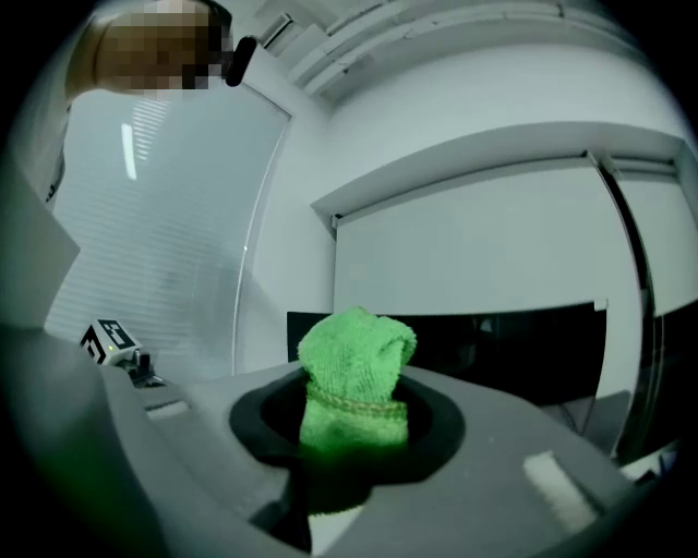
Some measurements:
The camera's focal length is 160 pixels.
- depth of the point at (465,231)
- I'd say 507 millimetres.
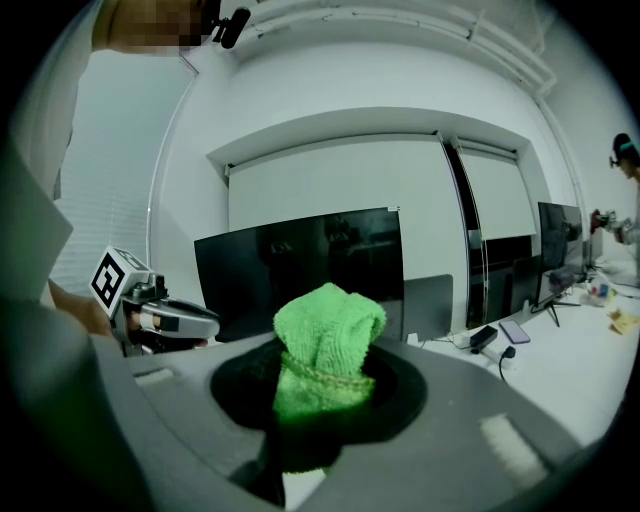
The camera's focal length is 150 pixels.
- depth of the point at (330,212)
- I'd say 706 millimetres.
